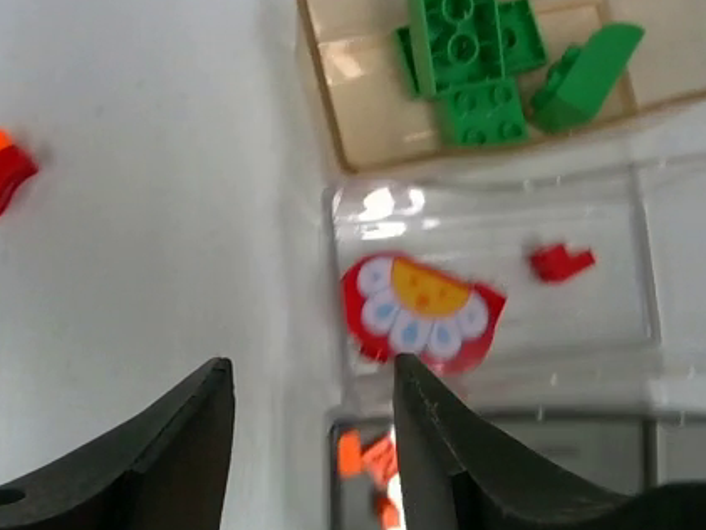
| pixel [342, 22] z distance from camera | 0.28 m. |
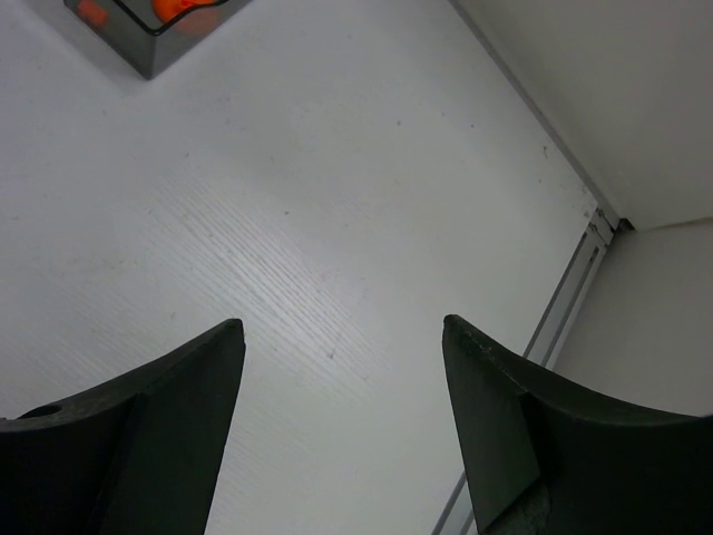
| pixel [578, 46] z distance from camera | 0.47 m. |
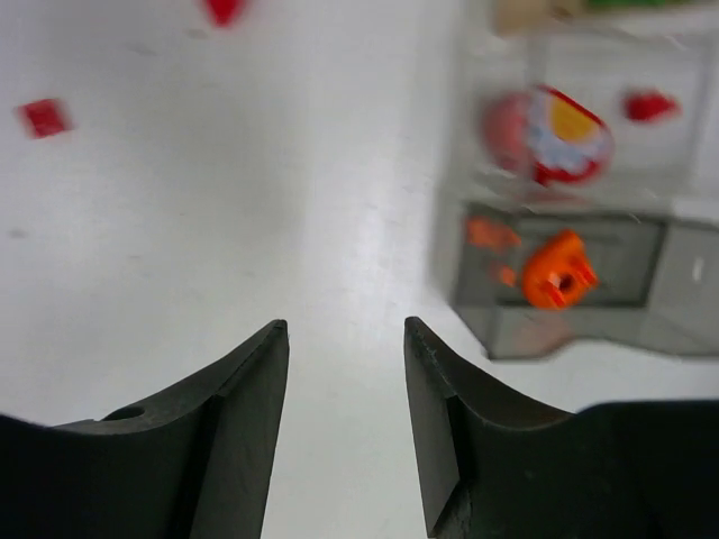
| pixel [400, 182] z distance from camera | 0.26 m. |
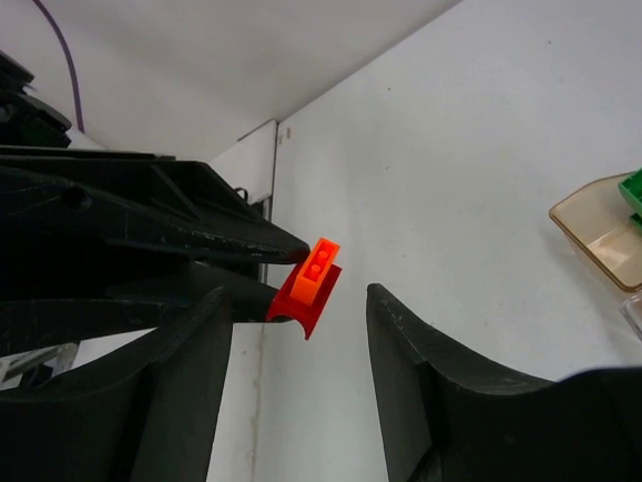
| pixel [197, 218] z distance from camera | 0.16 m. |
